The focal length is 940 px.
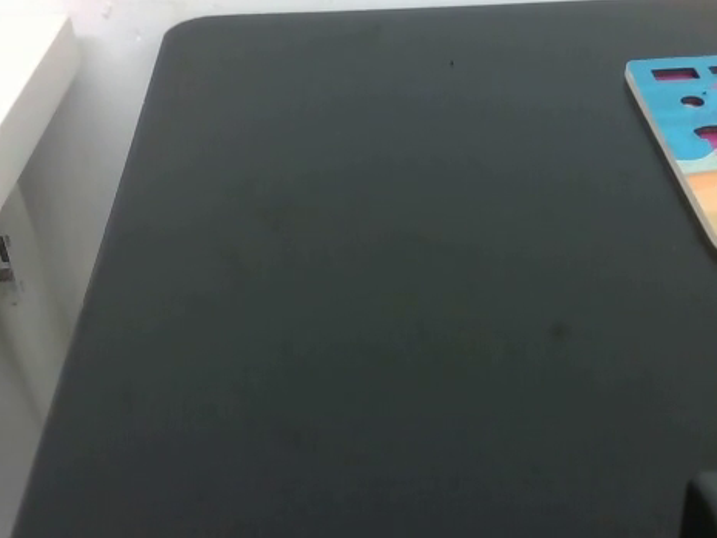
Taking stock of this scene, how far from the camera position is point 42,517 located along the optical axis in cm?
30.9

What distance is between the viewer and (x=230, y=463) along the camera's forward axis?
0.325m

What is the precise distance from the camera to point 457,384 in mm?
353

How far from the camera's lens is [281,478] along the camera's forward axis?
1.046ft

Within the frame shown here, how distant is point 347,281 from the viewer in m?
0.406

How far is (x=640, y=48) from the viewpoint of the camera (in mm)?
581

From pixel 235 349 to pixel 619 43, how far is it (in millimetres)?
348

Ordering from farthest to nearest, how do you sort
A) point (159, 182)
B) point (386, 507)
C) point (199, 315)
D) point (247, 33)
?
1. point (247, 33)
2. point (159, 182)
3. point (199, 315)
4. point (386, 507)

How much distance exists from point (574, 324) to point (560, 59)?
248mm

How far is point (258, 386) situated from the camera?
0.355m

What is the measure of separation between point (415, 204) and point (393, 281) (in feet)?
0.201

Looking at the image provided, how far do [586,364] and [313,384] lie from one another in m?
0.106

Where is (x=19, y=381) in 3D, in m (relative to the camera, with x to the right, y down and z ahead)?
(-0.263, 0.088, 0.743)

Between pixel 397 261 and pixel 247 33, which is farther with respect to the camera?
pixel 247 33

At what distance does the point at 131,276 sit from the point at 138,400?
0.078 metres

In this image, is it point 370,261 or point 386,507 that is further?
point 370,261

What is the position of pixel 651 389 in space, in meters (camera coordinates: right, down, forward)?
(0.110, 0.045, 0.348)

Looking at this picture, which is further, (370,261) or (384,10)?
(384,10)

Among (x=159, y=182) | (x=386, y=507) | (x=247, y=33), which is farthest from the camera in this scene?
(x=247, y=33)

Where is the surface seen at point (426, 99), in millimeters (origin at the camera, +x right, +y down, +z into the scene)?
(39, -97, 538)

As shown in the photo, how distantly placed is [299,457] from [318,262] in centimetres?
11.4

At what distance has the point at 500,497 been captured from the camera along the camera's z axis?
0.310m

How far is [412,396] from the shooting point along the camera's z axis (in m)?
0.348
